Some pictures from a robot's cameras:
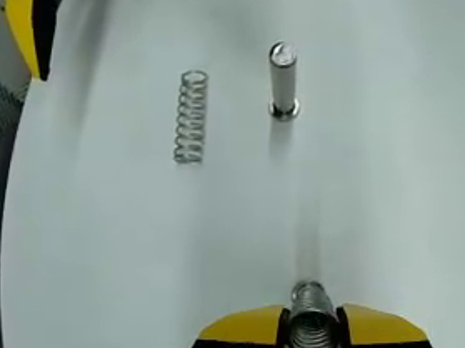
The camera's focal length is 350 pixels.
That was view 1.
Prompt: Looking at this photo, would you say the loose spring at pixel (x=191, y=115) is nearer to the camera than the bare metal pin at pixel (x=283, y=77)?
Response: no

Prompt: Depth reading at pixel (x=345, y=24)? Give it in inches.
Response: 8.0 inches from the camera.

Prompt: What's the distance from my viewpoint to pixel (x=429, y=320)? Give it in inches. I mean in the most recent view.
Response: Estimated at 6.0 inches.

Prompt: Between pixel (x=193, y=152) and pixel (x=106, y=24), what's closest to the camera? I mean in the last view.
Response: Closer: pixel (x=193, y=152)

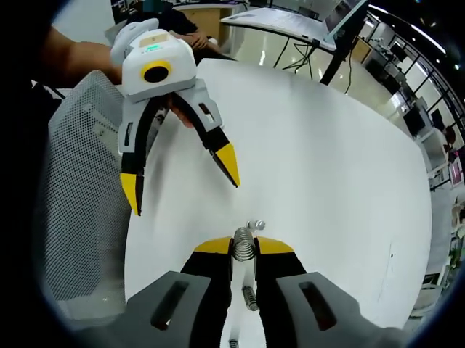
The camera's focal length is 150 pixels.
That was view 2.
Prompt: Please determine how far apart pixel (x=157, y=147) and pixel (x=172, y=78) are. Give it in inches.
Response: 6.4 inches or so.

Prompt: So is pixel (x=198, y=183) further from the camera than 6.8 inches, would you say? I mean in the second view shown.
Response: yes

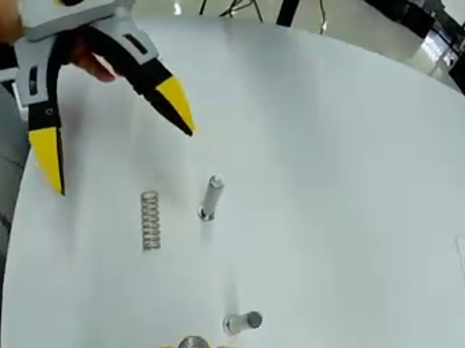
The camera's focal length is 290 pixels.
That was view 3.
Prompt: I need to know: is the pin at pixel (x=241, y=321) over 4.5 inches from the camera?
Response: yes

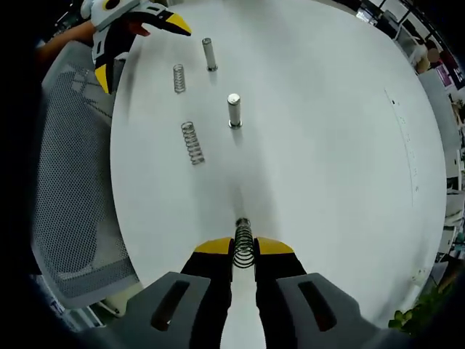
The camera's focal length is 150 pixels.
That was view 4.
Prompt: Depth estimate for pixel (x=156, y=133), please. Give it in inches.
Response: Pixel (x=156, y=133) sits about 7.2 inches away.

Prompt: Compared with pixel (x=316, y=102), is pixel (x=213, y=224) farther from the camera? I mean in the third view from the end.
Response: no

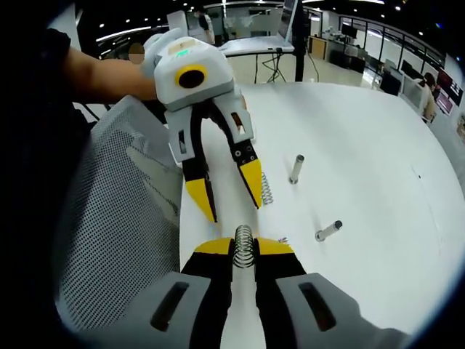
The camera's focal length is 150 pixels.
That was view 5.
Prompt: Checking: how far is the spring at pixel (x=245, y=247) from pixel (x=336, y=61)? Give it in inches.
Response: Best guess: 189.0 inches.

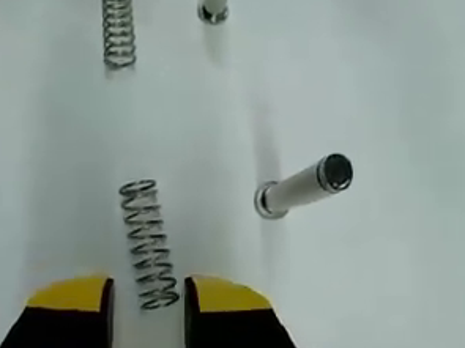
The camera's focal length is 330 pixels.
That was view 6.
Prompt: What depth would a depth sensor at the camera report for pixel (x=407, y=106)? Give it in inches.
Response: I'd say 7.2 inches.

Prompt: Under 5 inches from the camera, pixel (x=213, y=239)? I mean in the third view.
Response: no

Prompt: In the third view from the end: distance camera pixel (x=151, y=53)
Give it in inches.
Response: 8.0 inches or so.

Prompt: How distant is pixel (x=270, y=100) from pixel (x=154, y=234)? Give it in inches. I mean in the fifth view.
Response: 16.9 inches

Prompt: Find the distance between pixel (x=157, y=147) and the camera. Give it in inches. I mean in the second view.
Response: I'd estimate 9.6 inches.

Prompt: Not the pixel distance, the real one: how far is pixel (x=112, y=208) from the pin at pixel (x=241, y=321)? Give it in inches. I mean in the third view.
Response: It comes to 6.0 inches.

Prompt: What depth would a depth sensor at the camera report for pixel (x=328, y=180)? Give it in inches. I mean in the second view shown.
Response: Close to 9.7 inches.

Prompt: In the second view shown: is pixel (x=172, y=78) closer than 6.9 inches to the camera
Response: yes

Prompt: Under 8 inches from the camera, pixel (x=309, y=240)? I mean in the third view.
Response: no

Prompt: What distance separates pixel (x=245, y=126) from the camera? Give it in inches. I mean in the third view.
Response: Somewhere near 13.1 inches.

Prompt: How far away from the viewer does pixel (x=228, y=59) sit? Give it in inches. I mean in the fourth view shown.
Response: Maybe 7.7 inches.

